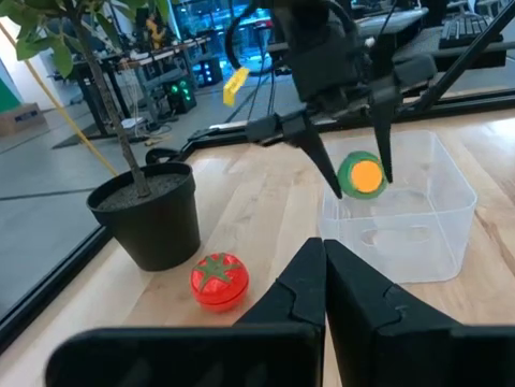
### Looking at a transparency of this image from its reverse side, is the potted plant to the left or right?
right

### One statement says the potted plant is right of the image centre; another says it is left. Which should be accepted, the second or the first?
the second

